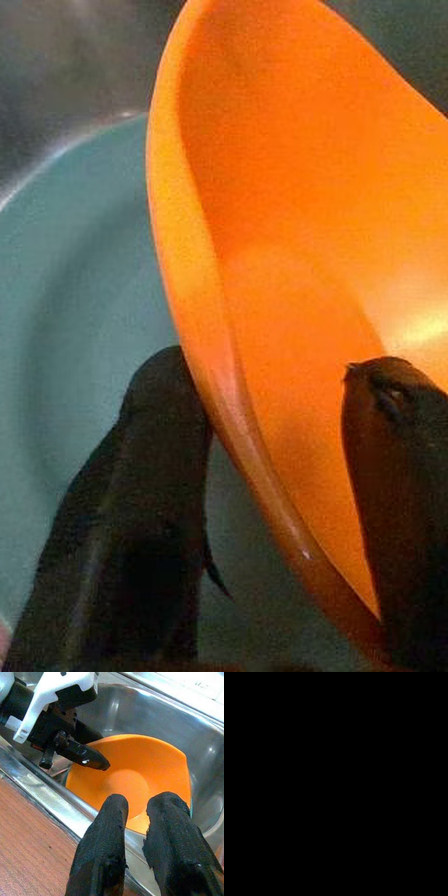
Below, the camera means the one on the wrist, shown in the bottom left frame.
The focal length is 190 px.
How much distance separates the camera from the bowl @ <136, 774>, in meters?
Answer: 0.301
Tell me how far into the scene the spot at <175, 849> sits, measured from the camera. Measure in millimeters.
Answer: 61
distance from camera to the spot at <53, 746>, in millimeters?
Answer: 209
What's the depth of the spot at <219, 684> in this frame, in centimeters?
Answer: 44.0
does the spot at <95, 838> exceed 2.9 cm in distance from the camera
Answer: Yes.
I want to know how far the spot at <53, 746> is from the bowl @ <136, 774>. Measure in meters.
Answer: 0.141
